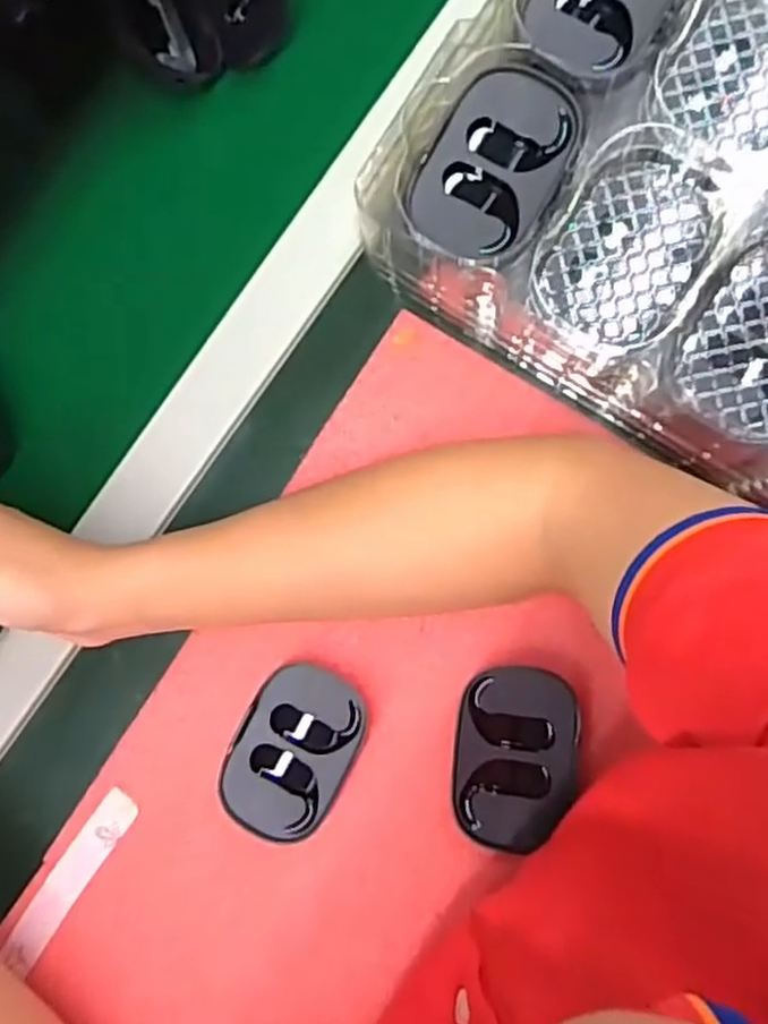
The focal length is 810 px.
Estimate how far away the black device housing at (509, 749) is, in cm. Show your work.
Edges: (516, 666), (516, 855)
Actual span ≈ 9.4 cm
Apparent span = 855 - 666 = 189 px
Depth = focal length · actual span / apparent span = 810 · 9.4 / 189 = 40.3 cm
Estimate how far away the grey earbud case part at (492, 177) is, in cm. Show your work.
Edges: (548, 77), (443, 250)
Actual span ≈ 9.2 cm
Apparent span = √((548 - 443)² + (250 - 77)²) = 202 px
Depth = focal length · actual span / apparent span = 810 · 9.2 / 202 = 36.9 cm
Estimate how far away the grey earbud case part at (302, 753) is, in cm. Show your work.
Edges: (334, 672), (253, 834)
Actual span ≈ 9.3 cm
Apparent span = √((334 - 253)² + (834 - 672)²) = 181 px
Depth = focal length · actual span / apparent span = 810 · 9.3 / 181 = 41.6 cm
